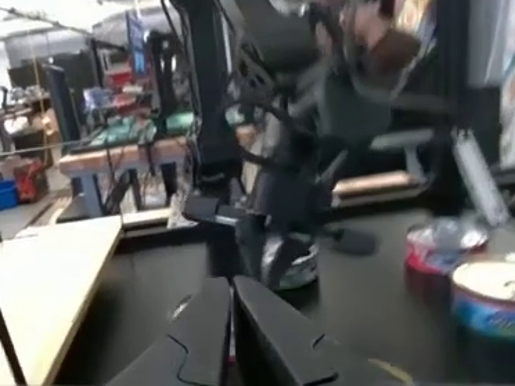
Are the gripper fingertips closer than 30 inches to the can at (510, 291)? (Y/N)
Answer:
Y
